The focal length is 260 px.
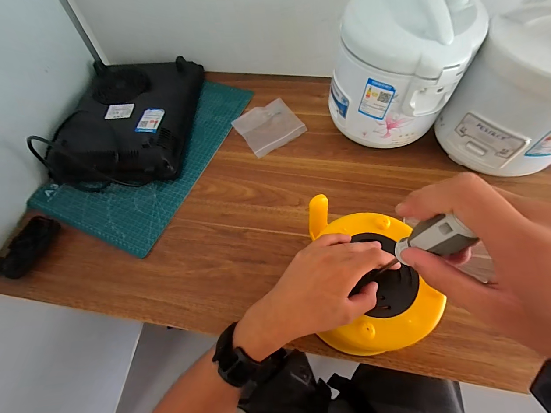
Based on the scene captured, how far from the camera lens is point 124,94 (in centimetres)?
58.9

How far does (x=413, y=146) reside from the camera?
20.37 inches

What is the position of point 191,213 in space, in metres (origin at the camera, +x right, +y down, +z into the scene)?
(-0.157, 0.013, 0.486)

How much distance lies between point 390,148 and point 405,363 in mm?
374

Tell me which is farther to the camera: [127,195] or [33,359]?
[33,359]

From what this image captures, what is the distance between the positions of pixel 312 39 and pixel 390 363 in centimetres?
73.6

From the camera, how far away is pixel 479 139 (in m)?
0.422

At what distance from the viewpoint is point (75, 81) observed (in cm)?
61.8

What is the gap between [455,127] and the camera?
453 millimetres

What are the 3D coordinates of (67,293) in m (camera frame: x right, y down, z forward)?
(-0.347, 0.145, 0.433)

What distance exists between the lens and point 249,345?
25.0cm

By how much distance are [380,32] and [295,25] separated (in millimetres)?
387

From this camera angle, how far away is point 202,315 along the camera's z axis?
0.403 m

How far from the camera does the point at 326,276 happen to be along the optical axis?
0.251 metres

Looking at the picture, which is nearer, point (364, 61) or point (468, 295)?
point (468, 295)

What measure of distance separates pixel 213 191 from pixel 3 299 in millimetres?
530

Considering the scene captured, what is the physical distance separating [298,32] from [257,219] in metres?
0.529

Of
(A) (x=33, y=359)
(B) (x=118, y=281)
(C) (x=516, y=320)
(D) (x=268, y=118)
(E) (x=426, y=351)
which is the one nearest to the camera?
(C) (x=516, y=320)

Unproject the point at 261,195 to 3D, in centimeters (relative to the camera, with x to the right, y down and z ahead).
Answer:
(-2.6, -2.0, 49.4)

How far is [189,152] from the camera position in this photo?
0.547m

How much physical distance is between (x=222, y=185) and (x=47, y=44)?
0.482 m

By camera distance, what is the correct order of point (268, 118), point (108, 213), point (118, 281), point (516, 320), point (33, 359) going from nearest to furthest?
point (516, 320) < point (118, 281) < point (108, 213) < point (268, 118) < point (33, 359)

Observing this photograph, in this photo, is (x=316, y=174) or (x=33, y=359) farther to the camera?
(x=33, y=359)
